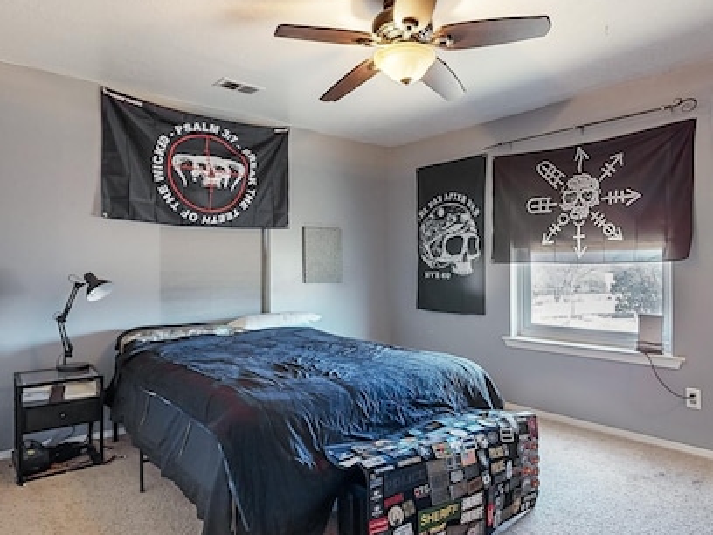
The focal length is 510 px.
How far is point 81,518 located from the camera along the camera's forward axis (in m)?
2.31

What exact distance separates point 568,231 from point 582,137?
0.69 metres

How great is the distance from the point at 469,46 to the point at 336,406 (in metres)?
1.69

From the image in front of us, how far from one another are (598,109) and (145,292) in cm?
350

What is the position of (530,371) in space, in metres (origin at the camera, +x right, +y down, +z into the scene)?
(1.37, 0.83, 4.08)

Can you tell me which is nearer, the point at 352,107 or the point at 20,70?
the point at 20,70

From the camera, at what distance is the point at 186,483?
7.05 feet

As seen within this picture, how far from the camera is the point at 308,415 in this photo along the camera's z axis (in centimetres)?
206

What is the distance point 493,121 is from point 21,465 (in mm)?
4112

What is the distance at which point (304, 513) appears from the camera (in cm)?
191

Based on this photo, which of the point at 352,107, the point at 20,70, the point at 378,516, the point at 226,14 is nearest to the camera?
the point at 378,516

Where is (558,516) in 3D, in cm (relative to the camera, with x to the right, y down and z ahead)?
(94, 117, 241)

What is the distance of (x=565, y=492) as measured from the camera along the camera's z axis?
2674 millimetres

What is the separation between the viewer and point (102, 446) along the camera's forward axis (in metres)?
2.92

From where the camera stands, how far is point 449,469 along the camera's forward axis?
6.64 feet

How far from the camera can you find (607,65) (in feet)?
10.6

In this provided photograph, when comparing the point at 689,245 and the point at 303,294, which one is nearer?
the point at 689,245

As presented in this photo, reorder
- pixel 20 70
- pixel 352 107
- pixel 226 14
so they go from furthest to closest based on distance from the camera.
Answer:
pixel 352 107
pixel 20 70
pixel 226 14

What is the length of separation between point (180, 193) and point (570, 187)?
9.46 feet

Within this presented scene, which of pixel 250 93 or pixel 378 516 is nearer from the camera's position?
pixel 378 516

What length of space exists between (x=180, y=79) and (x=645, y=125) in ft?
10.2

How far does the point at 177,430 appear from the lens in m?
2.28

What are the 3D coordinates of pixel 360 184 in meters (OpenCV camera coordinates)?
(0.04, -0.83, 5.04)
